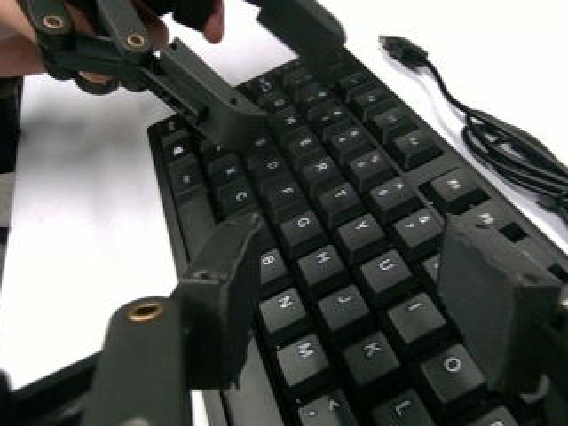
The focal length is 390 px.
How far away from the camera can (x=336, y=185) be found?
165mm

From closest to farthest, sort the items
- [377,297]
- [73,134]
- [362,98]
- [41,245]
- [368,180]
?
[377,297]
[368,180]
[362,98]
[41,245]
[73,134]

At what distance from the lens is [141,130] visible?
0.858ft

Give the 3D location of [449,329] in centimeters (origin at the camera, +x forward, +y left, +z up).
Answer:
(11.7, -5.2, -3.6)

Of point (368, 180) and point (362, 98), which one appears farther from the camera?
point (362, 98)

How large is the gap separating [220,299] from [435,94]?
0.19 metres

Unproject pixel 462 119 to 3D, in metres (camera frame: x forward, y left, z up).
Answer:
(0.196, -0.094, 0.049)

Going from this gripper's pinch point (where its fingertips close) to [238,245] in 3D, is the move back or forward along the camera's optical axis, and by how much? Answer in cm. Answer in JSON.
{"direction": "back", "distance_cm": 3.3}

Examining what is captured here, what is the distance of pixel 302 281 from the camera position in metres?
0.14

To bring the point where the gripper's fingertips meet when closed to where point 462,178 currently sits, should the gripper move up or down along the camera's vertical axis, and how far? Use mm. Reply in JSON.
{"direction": "up", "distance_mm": 20}

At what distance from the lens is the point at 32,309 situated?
0.626ft

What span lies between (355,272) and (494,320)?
70 millimetres

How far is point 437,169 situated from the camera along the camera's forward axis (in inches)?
6.14

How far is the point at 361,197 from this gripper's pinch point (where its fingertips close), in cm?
5.4

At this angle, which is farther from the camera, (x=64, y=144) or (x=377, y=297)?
(x=64, y=144)

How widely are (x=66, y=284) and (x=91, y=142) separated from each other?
112 mm

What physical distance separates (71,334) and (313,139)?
14.0 centimetres

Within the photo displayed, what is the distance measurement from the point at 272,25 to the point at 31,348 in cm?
18.2

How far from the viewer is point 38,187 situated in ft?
0.82

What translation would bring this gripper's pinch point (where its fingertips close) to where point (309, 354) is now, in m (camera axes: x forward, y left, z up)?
(0.012, 0.009, -0.039)

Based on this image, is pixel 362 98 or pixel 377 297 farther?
pixel 362 98

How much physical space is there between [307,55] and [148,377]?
166mm

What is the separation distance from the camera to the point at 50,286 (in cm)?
19.7

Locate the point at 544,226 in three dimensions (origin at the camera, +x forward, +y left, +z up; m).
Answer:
(0.148, -0.105, -0.005)

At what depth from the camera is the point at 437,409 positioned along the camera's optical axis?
4.15 inches

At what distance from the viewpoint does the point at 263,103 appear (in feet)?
0.70

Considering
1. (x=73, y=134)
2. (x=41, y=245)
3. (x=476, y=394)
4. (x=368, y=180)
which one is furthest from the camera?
(x=73, y=134)
